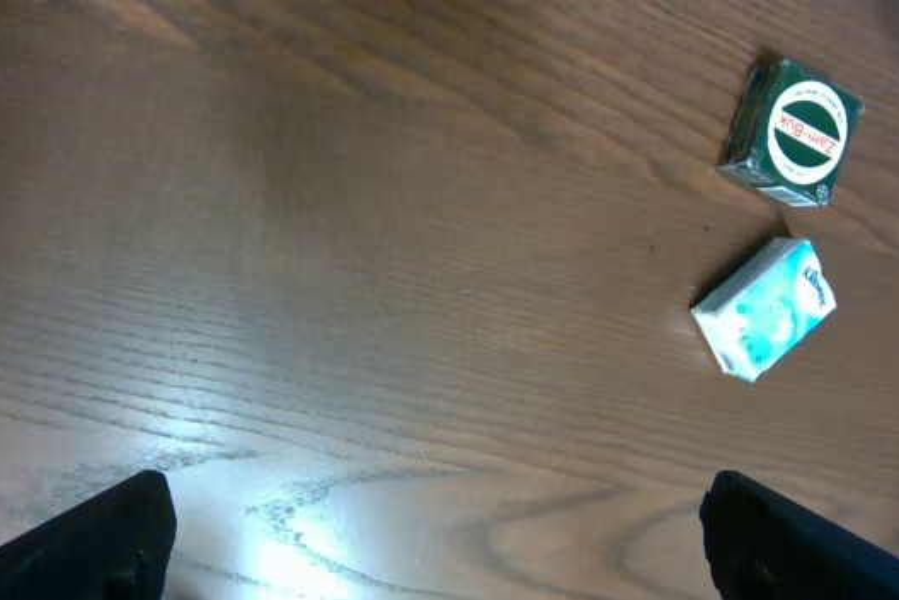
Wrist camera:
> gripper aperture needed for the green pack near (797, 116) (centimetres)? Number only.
6.7
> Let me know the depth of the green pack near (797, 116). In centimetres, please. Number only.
30.7
